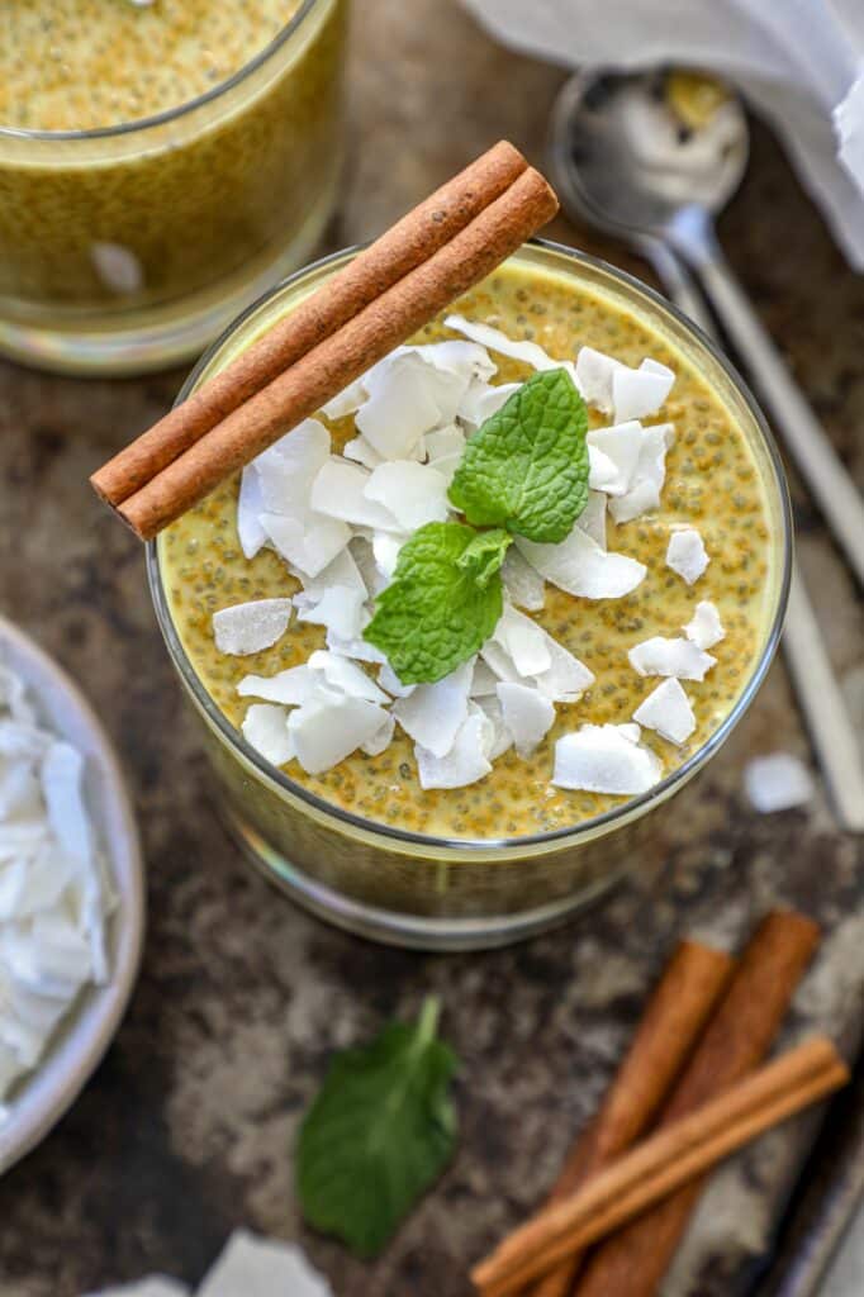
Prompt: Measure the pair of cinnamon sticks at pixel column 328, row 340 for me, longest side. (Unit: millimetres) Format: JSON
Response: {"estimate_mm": 71}

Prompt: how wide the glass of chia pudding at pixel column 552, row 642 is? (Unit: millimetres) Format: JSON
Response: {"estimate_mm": 84}

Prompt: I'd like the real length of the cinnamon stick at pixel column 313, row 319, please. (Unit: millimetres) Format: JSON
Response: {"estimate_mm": 71}

